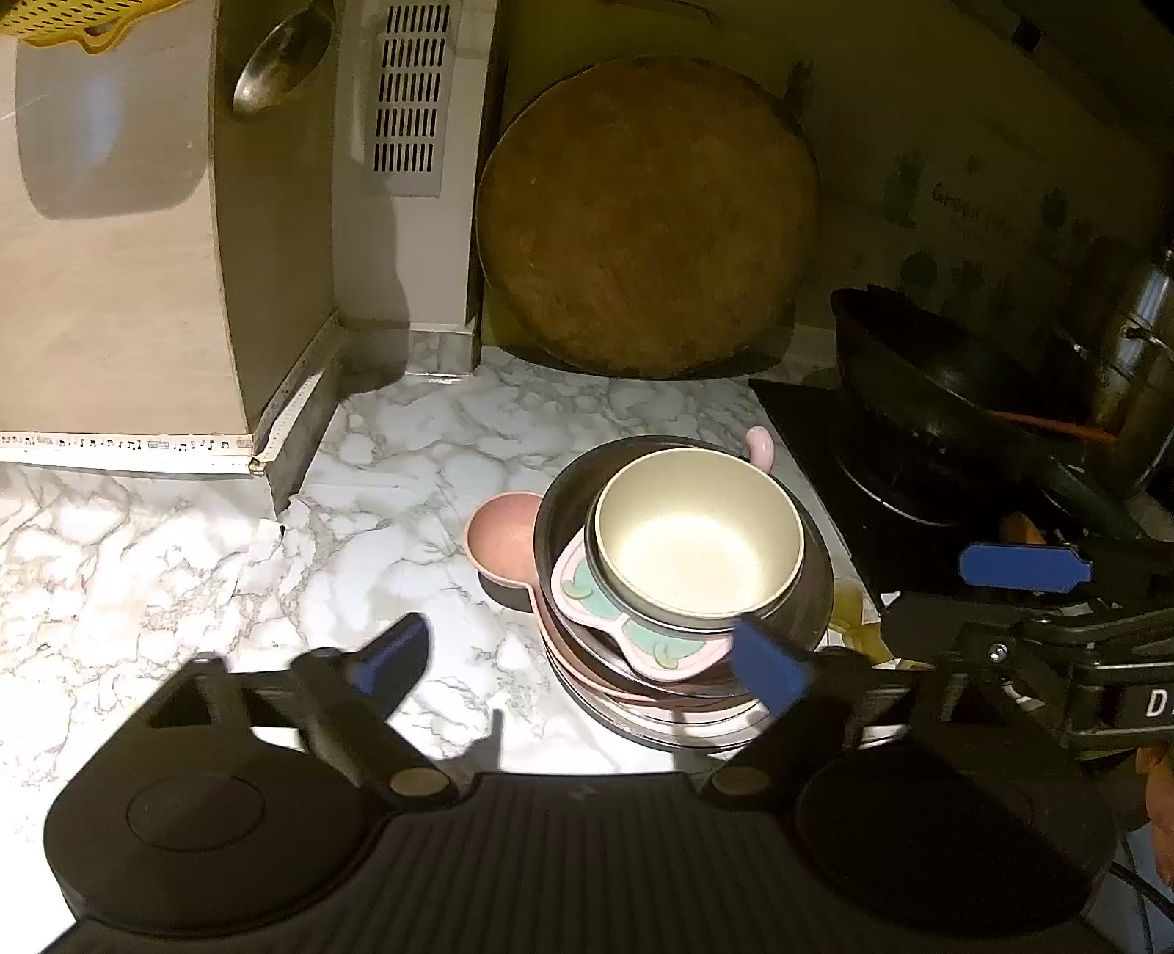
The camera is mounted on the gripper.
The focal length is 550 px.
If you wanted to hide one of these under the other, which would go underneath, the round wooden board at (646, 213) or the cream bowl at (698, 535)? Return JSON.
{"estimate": "the cream bowl"}
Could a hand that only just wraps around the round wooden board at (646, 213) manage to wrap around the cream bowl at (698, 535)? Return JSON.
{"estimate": "yes"}
